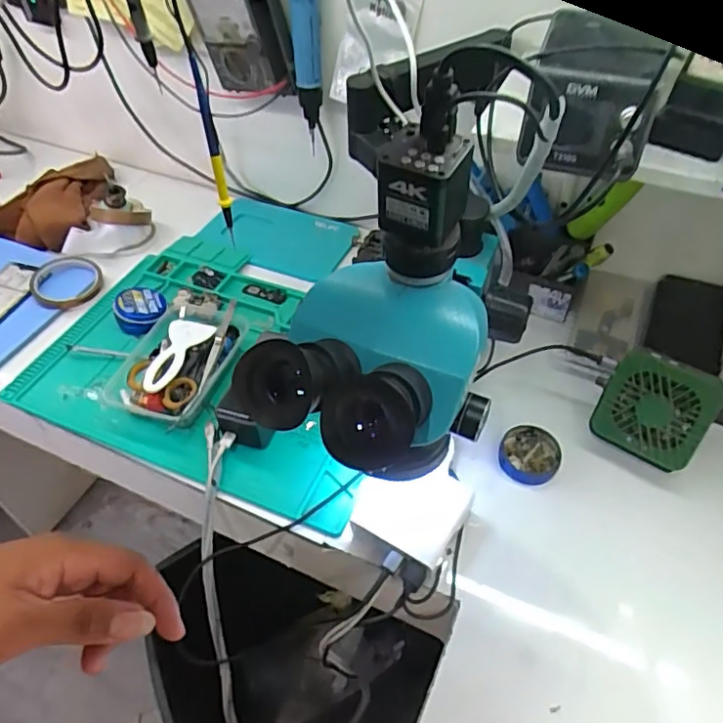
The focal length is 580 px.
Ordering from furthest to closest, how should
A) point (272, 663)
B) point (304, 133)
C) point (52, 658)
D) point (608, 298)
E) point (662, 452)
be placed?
point (52, 658) → point (272, 663) → point (304, 133) → point (608, 298) → point (662, 452)

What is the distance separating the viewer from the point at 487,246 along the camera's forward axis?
51.6 centimetres

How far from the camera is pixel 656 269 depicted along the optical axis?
77.0 centimetres

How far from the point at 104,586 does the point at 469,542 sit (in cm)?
33.3

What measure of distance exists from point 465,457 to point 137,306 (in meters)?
0.451

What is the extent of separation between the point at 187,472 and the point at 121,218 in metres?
0.408

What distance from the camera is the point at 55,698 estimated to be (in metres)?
1.194

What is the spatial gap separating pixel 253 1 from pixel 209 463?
20.85 inches

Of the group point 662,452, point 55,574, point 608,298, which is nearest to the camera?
point 55,574

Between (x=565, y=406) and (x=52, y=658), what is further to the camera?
(x=52, y=658)

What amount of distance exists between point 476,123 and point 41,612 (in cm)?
47.1

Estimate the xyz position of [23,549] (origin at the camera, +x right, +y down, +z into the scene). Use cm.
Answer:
(-18.5, 10.3, 31.6)

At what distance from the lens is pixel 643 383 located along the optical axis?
1.853 ft

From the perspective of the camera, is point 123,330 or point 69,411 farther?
point 123,330

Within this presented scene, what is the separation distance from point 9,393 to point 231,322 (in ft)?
0.892

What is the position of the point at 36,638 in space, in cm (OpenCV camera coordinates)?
(-16.6, 14.2, 29.6)

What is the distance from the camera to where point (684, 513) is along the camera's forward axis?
0.569 m

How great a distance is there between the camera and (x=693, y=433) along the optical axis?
54.5cm

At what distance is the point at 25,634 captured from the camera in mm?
293

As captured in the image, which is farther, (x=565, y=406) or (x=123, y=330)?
(x=123, y=330)

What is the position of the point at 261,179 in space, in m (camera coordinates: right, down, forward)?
(-0.155, -0.281, 0.894)

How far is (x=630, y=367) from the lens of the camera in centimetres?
56.7

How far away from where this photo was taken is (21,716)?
1156 mm
